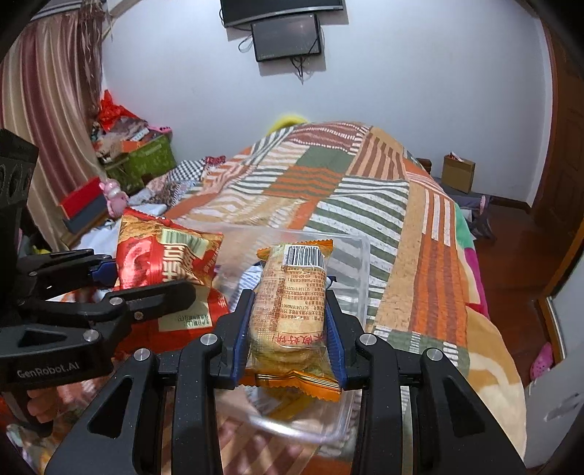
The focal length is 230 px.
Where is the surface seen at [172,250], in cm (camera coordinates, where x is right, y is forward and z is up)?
(-6.9, 12.7, -0.5)

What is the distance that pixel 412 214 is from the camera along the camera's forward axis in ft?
0.985

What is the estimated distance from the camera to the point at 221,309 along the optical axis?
14.0 centimetres

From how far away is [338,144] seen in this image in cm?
49.3

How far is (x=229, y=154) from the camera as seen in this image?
1558mm

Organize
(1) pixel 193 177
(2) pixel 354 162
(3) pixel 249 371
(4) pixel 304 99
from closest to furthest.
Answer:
(3) pixel 249 371 < (2) pixel 354 162 < (1) pixel 193 177 < (4) pixel 304 99

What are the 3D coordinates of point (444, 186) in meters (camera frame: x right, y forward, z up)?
(0.951, 1.071, 0.337)

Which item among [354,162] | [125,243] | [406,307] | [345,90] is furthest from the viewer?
[345,90]

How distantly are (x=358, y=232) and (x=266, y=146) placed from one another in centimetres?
40.0

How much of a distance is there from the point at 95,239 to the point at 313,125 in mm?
920

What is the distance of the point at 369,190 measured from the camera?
13.22 inches

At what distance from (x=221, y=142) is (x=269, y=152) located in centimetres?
121.3

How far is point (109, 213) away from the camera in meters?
0.849

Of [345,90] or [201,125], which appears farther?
[201,125]

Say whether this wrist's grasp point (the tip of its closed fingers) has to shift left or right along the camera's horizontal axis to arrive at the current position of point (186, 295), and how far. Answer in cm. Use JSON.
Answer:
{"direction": "left", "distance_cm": 5.8}

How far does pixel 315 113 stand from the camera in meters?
1.252

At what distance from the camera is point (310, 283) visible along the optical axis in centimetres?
11.1

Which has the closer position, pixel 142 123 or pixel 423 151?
pixel 423 151

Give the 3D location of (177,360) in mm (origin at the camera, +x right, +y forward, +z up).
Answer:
(-39, 67, -43)

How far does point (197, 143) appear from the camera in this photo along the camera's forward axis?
1.533 metres

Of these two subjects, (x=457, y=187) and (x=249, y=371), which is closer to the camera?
(x=249, y=371)

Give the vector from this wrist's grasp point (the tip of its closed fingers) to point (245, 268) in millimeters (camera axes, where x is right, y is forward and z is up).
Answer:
(-49, 138, 6)

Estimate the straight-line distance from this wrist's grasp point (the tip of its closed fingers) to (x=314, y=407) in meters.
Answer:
0.085

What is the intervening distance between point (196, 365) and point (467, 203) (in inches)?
56.94

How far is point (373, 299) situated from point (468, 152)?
1.641 metres

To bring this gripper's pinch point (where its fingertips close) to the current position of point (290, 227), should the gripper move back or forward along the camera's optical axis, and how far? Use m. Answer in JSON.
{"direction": "forward", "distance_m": 0.157}

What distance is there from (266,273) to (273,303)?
2.5 cm
